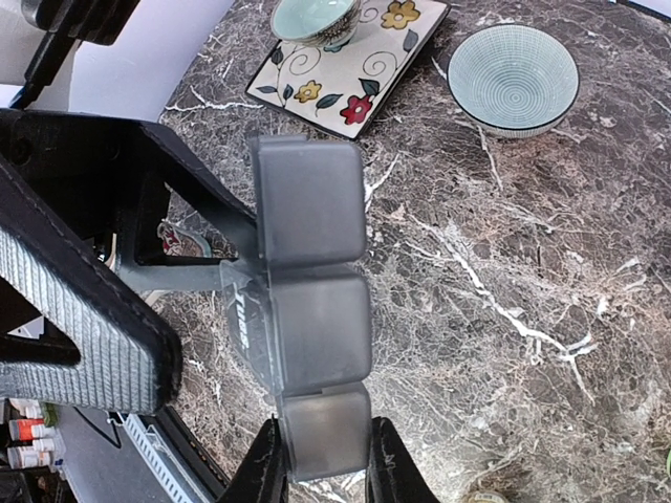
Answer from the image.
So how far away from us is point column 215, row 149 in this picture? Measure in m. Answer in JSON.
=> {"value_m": 0.480}
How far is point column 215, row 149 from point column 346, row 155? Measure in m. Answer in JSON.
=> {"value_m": 0.456}
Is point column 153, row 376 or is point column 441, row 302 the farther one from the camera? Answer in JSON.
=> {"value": "point column 441, row 302"}
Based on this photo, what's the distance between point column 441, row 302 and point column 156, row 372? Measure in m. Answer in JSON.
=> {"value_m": 0.274}
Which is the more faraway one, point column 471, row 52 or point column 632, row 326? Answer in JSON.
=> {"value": "point column 471, row 52"}
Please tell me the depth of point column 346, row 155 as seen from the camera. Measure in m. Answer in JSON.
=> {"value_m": 0.072}
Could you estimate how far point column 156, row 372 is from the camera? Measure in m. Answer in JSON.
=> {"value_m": 0.049}
